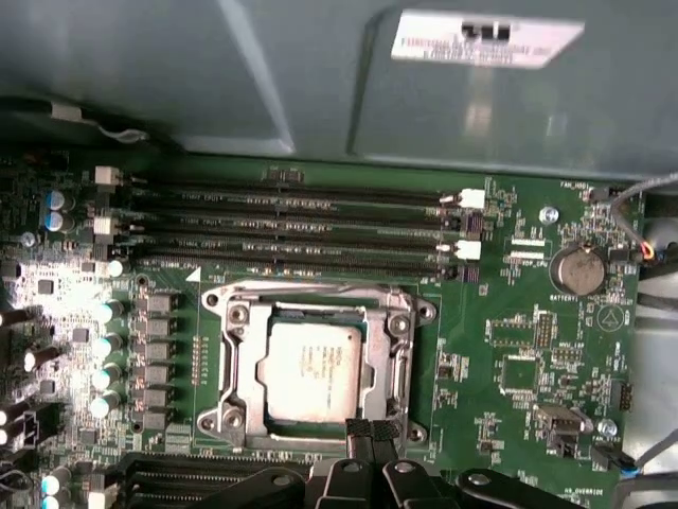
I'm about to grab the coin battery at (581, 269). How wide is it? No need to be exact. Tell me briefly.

My estimate is 24 mm.

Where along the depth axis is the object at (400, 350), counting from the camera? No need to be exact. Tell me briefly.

About 182 mm.

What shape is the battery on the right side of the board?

Round, like a coin.

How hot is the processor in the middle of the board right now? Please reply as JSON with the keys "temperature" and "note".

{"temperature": null, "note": "The photo can't show how hot the processor is."}

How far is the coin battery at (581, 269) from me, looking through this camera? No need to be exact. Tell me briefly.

181 mm or so.

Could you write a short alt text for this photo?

A gripper reaches over a green computer motherboard with a processor in its metal socket frame and empty memory slots.

